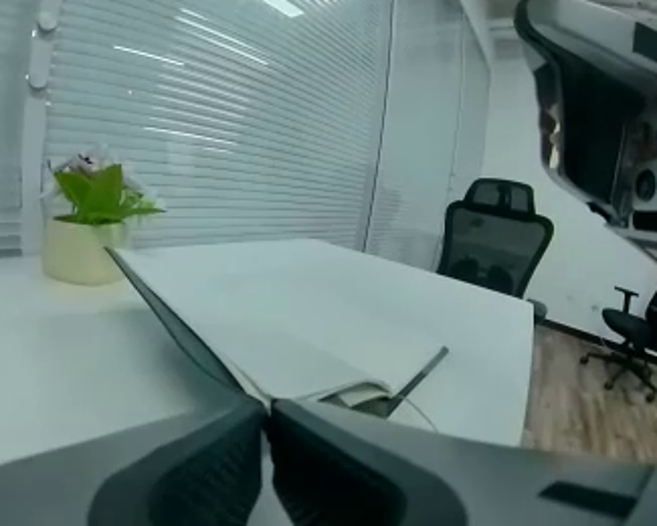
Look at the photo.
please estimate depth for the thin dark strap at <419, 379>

Its depth is about 26.8 cm.

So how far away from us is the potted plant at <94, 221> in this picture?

Around 28.4 cm.

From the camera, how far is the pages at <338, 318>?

About 36.4 cm.

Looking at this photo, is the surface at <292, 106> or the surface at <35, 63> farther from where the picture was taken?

The surface at <292, 106>, by depth.

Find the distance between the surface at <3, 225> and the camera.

Estimated at 29.6 cm.

